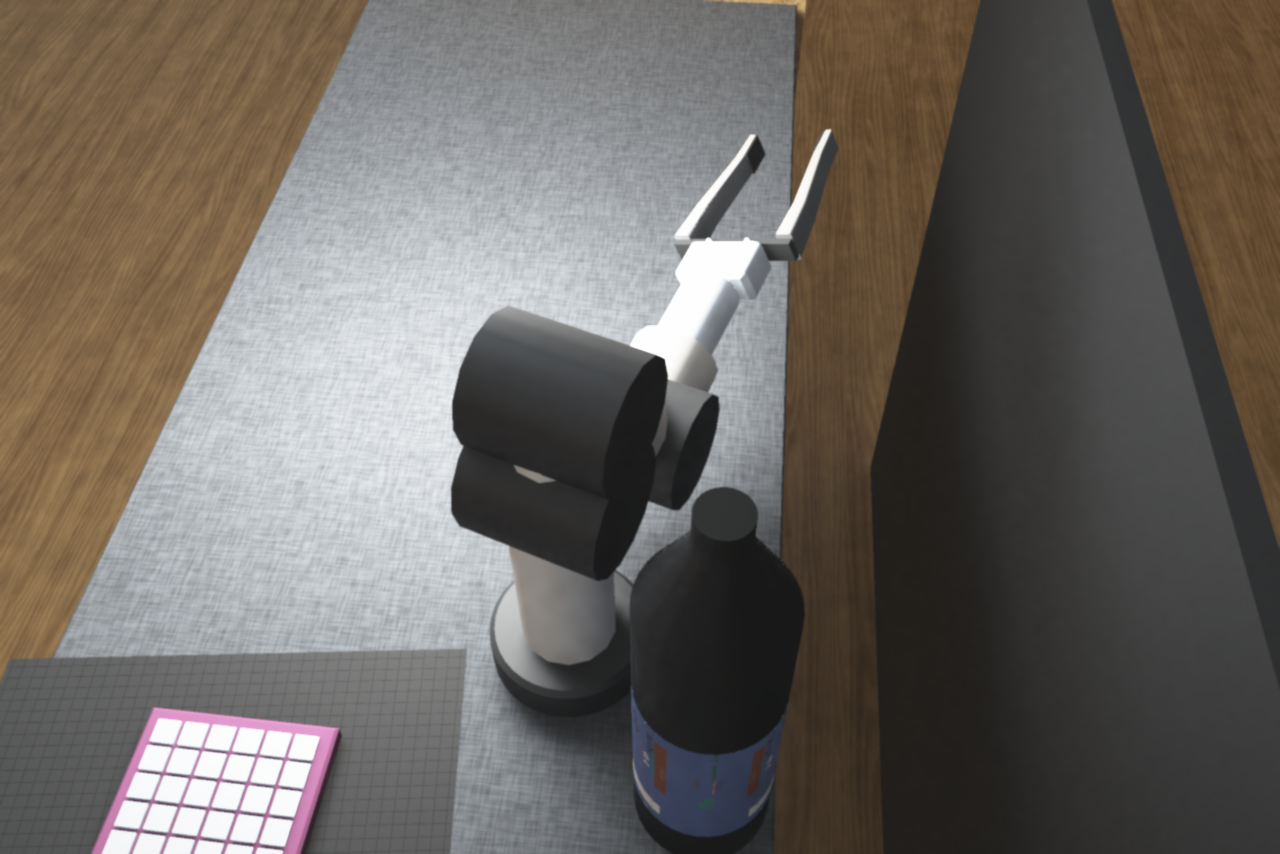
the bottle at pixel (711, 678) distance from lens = 55.2 cm
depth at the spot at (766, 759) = 64.7 cm
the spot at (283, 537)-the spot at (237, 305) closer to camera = the spot at (283, 537)
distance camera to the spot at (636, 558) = 87.8 cm
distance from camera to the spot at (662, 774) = 65.2 cm
